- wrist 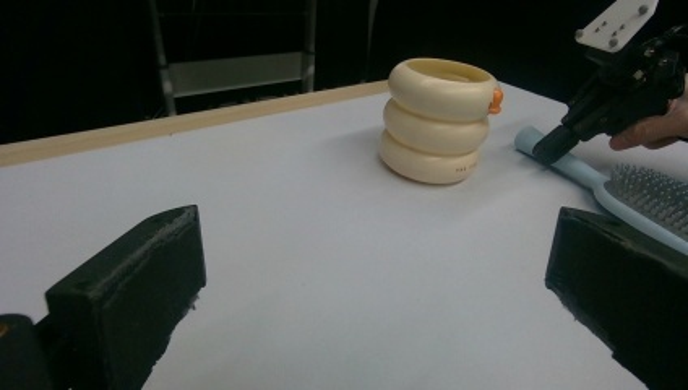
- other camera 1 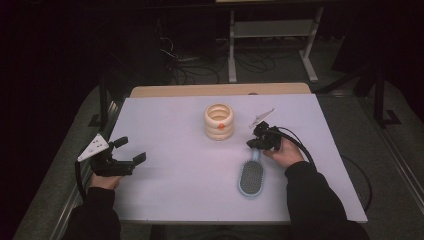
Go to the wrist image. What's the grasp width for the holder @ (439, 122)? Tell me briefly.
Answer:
Approximately 9.7 centimetres.
